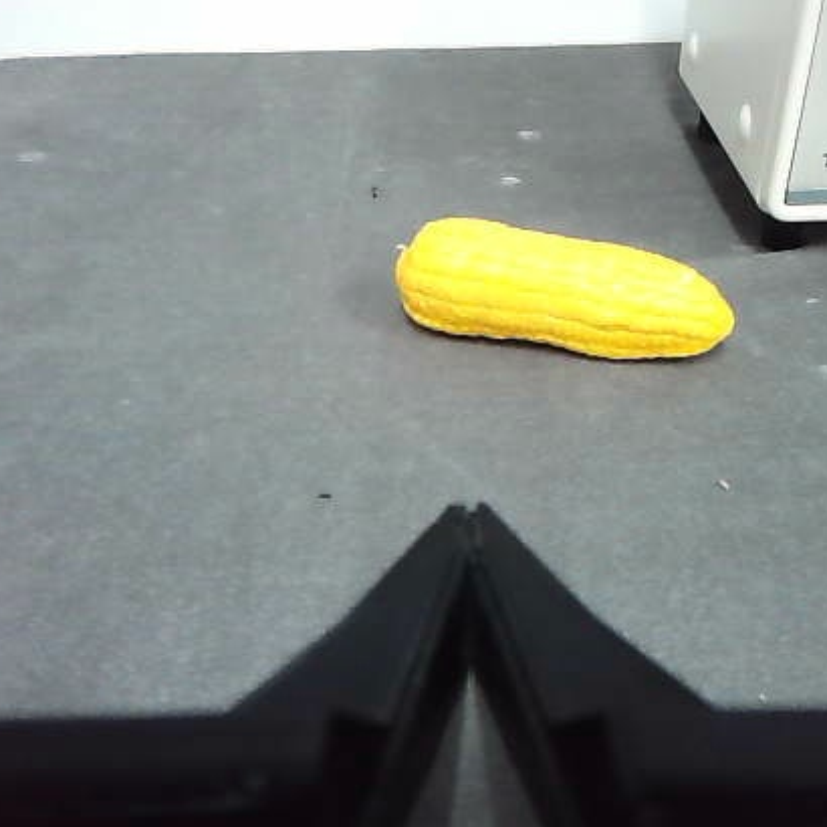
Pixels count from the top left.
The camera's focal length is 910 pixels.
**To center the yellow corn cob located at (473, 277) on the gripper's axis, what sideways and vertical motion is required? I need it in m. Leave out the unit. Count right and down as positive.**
(0.001, 0.027)

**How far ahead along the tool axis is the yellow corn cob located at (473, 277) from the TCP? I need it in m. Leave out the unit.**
0.240

